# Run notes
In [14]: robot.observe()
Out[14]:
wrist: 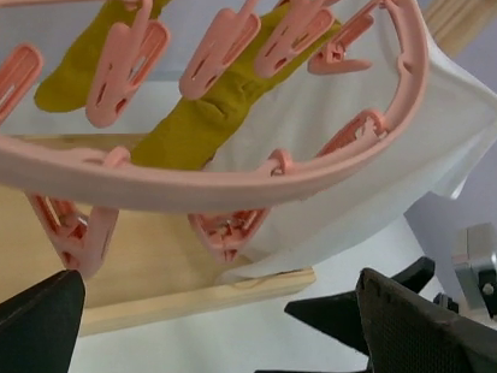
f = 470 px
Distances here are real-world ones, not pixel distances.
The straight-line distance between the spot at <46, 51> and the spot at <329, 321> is 524 millimetres.
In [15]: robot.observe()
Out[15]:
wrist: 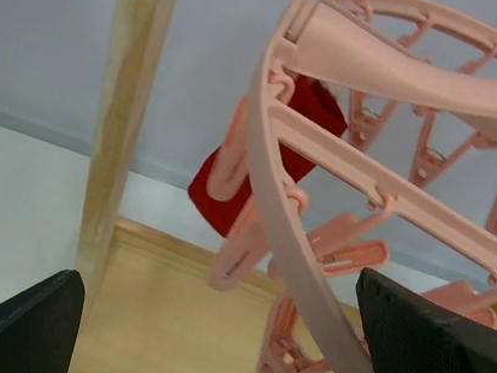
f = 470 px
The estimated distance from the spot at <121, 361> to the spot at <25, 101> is 381 millimetres.
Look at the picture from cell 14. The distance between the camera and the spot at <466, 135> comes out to 364 millimetres.
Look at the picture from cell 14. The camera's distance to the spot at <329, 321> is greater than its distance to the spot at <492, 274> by 119 millimetres.
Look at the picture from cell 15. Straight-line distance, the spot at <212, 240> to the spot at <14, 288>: 260 millimetres.
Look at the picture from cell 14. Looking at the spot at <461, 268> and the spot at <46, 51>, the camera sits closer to the spot at <461, 268>.
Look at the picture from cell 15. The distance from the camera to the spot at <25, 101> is 638 millimetres.
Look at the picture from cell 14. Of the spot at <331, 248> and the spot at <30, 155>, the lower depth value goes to the spot at <30, 155>.
